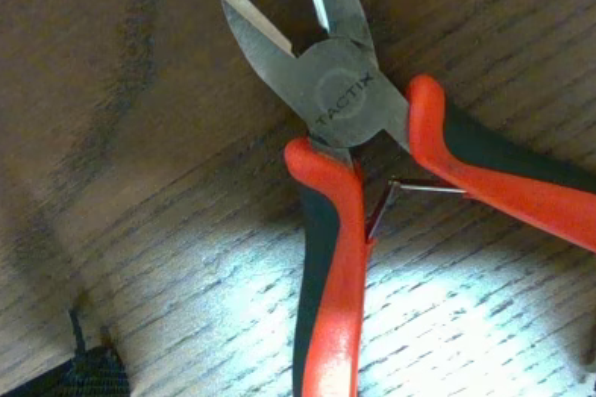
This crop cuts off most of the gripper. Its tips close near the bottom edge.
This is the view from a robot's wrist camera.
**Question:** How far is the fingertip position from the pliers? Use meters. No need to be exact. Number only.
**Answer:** 0.06

